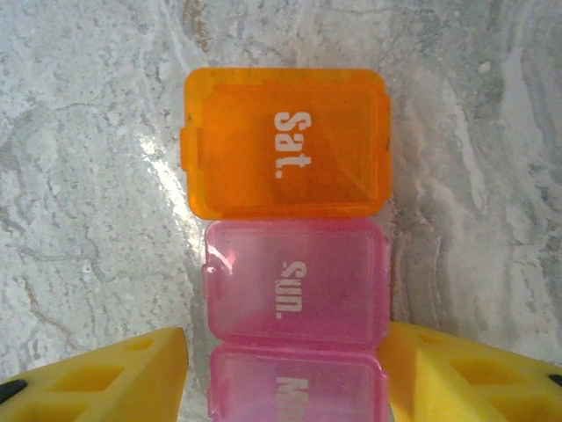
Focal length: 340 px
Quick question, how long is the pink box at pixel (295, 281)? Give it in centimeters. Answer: Measured along its longest side, the pink box at pixel (295, 281) is about 4.2 centimetres.
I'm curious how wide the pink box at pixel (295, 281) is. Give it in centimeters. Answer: For the pink box at pixel (295, 281), the width is 2.9 centimetres.
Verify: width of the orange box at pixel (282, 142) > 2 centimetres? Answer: yep
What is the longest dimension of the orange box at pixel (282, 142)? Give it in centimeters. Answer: The length of the orange box at pixel (282, 142) is about 4.5 centimetres.
